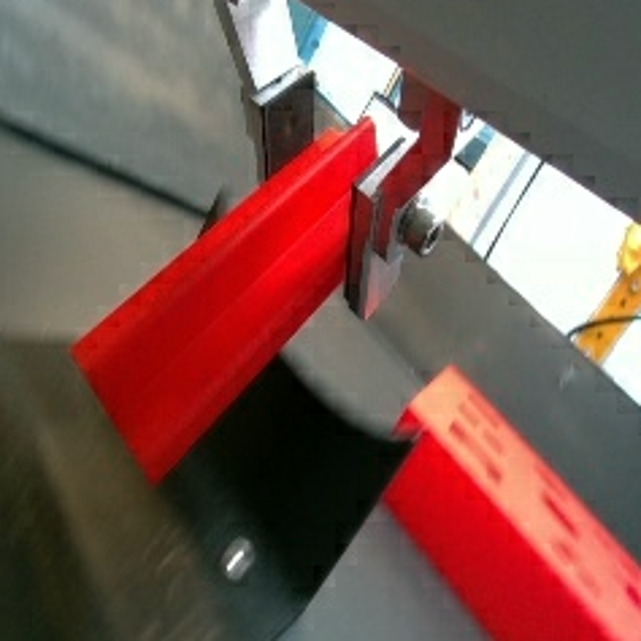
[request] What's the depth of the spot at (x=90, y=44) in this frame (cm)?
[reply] 32.2 centimetres.
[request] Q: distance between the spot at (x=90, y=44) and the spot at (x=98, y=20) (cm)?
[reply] 2.1 centimetres.
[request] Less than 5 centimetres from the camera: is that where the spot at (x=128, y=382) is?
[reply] No.
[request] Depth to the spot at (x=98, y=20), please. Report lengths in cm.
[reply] 33.1 centimetres.
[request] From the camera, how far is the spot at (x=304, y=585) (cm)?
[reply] 16.1 centimetres.
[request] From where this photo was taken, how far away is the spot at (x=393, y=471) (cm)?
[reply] 14.8 centimetres.
